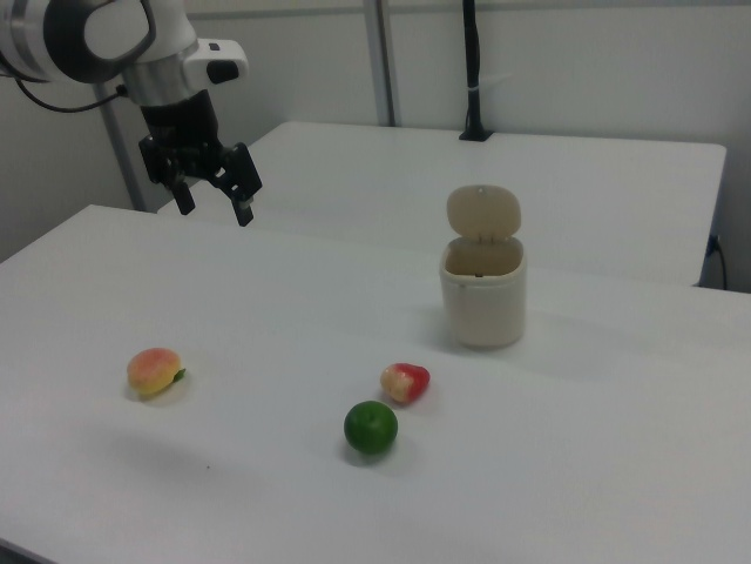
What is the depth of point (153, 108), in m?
0.772
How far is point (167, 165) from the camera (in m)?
0.876
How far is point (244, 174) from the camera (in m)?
0.802
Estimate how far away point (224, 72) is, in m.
0.751
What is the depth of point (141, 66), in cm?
71.4
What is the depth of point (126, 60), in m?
0.661
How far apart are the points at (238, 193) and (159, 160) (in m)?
0.118
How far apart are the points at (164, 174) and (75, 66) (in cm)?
25.4
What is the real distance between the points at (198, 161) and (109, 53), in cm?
18.6
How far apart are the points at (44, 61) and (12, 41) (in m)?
0.037
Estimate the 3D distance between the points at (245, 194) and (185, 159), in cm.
8.3
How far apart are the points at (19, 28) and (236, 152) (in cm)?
24.2
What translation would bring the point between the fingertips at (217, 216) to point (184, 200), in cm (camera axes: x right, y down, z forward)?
-4.2, -2.1, 0.6
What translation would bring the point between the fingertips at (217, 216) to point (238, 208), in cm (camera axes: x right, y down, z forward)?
3.5, -0.6, -4.4
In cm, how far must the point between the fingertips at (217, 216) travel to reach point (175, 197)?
5.6
